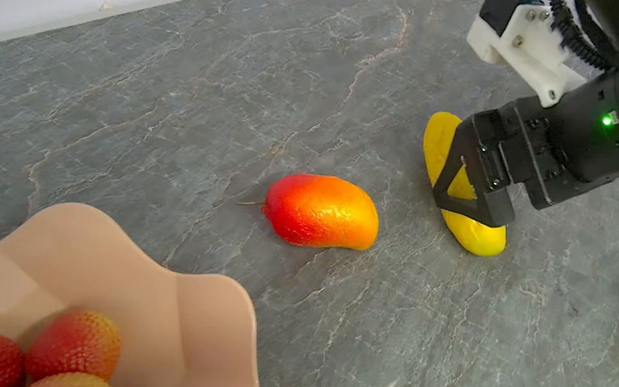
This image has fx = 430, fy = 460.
Guess how far the peach-pink fruit bowl seen at (201, 311) is from the lens. Use cm. Tell me briefly. Around 24.6 cm.
Check whether the distance from the camera to point (492, 241) exceeds 48 cm. True or false? False
For this image, determine the depth of point (263, 249). Use cm. Tell me briefly. Close to 32.7 cm.
What is the distance between the camera and point (32, 221)? Use cm. Tell me briefly. About 26.0 cm from the camera.
Can you tell how far point (545, 353) is from the camera? Use cm. Tell me briefly. Estimated at 28.5 cm.
Which is at less depth: point (480, 258) or point (193, 73)? Tell me briefly. Point (480, 258), it seems.
How far back from the lens is point (312, 67)? Use cm. Tell me briefly. It's roughly 44.7 cm from the lens.
